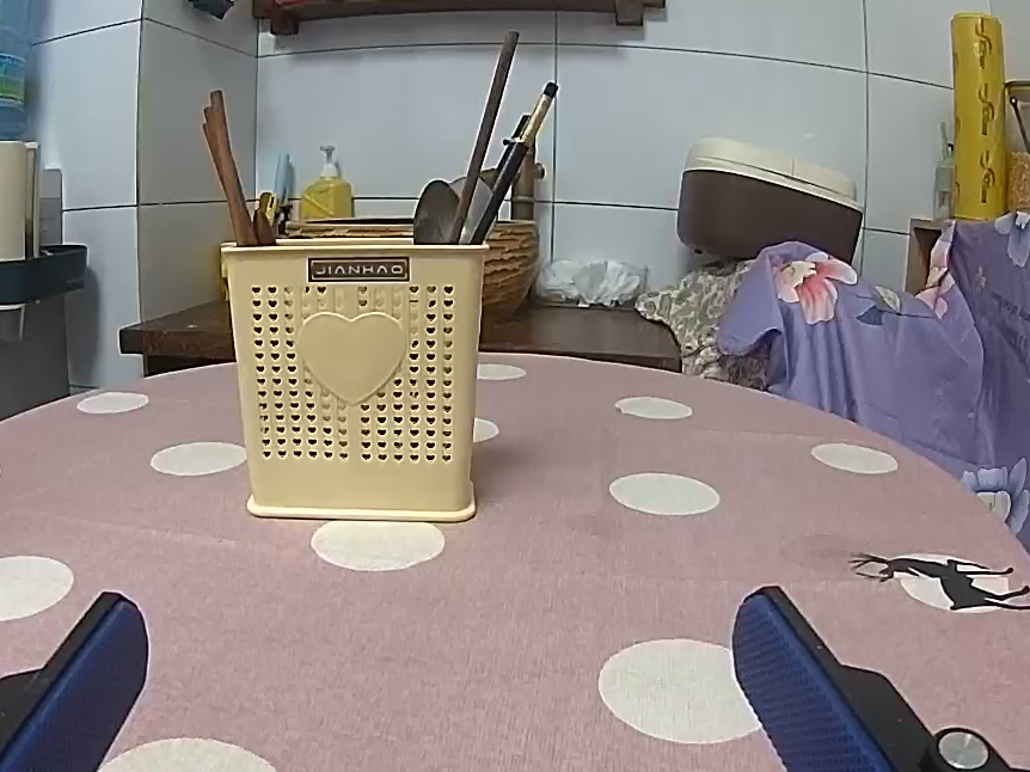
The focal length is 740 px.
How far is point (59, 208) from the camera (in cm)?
106.1
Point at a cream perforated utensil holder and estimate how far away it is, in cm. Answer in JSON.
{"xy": [354, 341], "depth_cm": 38.5}
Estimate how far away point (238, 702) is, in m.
0.251
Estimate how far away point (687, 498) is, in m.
0.441
